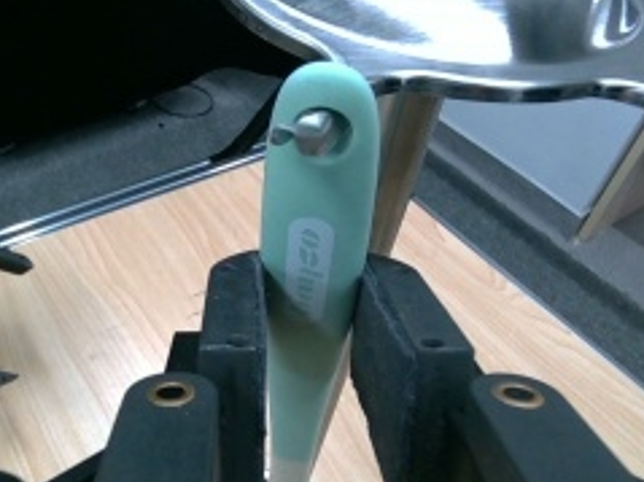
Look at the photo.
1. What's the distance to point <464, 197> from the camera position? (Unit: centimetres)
Somewhere near 171.8 cm.
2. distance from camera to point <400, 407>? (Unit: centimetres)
I'd say 7.8 cm.
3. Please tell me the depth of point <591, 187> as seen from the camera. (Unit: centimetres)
Maybe 154.9 cm.
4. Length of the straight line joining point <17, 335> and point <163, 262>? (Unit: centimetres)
It's about 15.2 cm.
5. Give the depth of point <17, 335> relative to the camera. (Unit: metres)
Somewhere near 0.485 m.
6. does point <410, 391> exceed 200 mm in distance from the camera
Nope.
